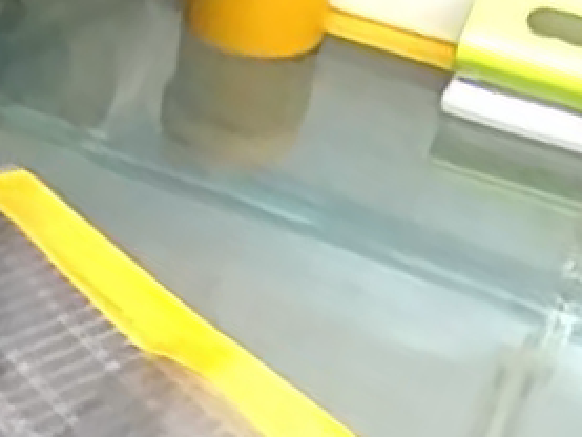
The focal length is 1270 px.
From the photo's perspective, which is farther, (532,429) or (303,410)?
(532,429)

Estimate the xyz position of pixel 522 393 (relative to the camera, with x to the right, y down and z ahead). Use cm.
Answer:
(15.7, 12.0, 91.3)

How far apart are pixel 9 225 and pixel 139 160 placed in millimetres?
350

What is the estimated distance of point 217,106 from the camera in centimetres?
85.4

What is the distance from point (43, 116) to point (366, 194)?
0.252m

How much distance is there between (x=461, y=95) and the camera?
74.3cm

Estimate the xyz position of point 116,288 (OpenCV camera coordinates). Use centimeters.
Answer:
(-7.6, 3.1, 55.0)

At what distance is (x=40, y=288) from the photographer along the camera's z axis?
550 millimetres

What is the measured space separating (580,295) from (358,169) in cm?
16.9

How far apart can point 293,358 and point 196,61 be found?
9.39 inches

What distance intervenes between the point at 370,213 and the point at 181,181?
0.136m

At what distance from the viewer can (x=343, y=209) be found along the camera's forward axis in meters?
0.910

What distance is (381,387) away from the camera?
93.1cm

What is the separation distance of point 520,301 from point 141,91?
0.995ft

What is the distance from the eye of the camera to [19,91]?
0.995 metres

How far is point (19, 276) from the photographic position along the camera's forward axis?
553 mm

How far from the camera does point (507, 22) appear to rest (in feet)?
2.401

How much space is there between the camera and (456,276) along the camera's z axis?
0.905 meters

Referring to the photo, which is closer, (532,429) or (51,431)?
(51,431)

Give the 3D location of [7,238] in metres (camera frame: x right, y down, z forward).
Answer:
(-0.130, 0.010, 0.573)
